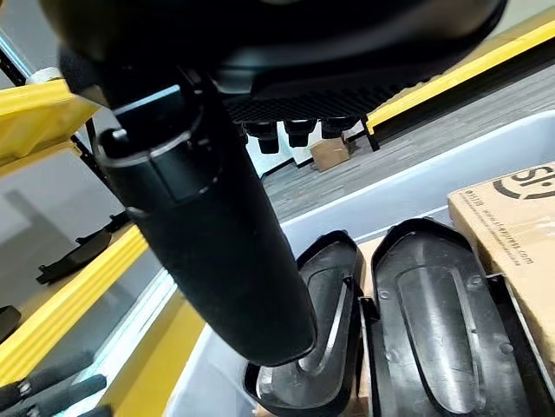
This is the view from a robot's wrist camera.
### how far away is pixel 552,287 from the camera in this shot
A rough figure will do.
17cm

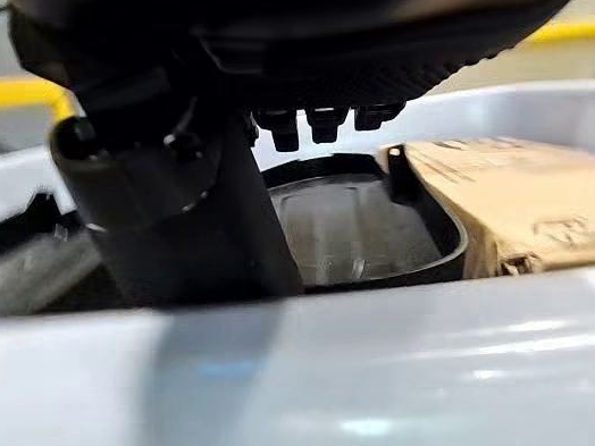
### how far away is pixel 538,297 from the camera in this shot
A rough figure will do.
6cm

